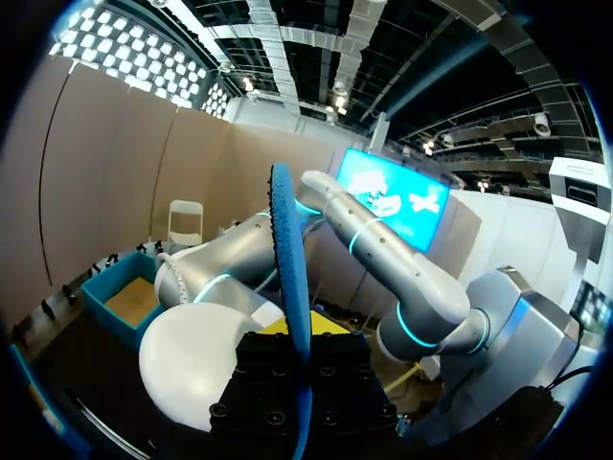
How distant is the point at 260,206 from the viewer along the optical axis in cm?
237.5

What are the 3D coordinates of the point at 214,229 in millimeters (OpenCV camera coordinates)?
(-1211, -70, 2511)

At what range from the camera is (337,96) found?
16.257 feet

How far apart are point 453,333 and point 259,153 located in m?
2.46

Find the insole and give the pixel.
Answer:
(288,259)

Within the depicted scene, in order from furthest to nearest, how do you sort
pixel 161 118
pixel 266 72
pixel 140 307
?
pixel 266 72 > pixel 161 118 > pixel 140 307

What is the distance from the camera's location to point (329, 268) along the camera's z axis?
2.33 meters

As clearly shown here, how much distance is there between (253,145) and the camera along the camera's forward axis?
2265 mm

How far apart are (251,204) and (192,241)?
83.1 cm

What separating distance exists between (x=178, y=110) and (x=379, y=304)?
133.42 inches

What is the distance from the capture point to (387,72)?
3.27 m

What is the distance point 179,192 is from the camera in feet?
7.06

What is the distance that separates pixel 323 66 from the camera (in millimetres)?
3669

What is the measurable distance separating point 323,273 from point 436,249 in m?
1.43

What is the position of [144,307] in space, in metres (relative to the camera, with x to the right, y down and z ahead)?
(-0.637, 0.286, 0.576)

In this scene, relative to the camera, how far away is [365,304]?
2356 mm

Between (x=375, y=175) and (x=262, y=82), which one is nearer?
(x=375, y=175)

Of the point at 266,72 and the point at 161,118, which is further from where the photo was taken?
the point at 266,72
